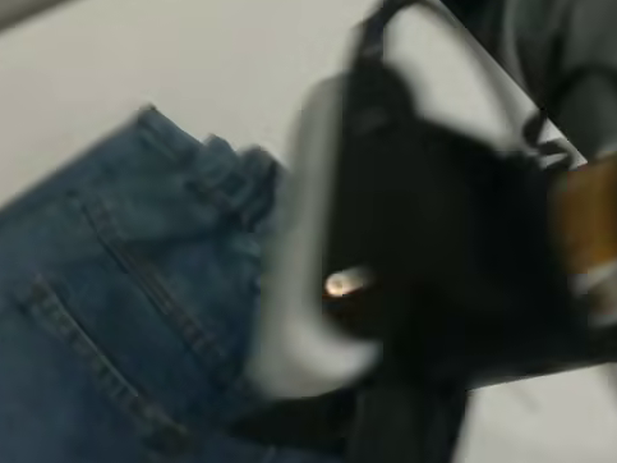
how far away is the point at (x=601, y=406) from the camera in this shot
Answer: 46.5 cm or so.
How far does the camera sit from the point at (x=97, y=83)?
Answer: It's roughly 44.3 cm from the lens.
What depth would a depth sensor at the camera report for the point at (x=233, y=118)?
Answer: Roughly 46.5 cm.
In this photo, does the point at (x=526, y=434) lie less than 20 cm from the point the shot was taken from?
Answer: No.
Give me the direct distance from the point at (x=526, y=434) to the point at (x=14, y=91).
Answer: approx 33.5 cm
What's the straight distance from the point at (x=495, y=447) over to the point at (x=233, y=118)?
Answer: My estimate is 23.9 cm.
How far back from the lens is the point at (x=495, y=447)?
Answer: I'd say 42.4 cm.
